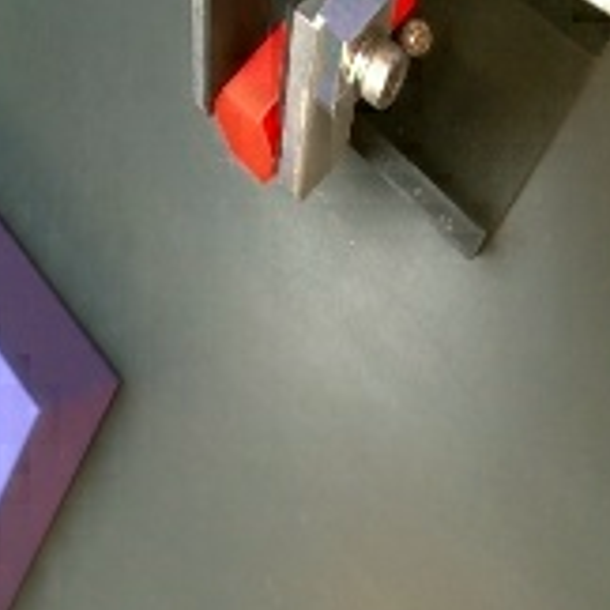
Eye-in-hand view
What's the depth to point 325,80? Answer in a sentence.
It's roughly 118 millimetres from the lens.
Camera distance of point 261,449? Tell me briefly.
Maybe 234 millimetres.
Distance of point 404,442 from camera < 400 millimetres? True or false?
True.
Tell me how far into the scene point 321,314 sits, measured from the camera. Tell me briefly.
About 223 millimetres.
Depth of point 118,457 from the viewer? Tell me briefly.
254 millimetres from the camera.
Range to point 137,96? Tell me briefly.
Looks like 242 millimetres.
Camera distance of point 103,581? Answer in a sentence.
I'd estimate 259 millimetres.
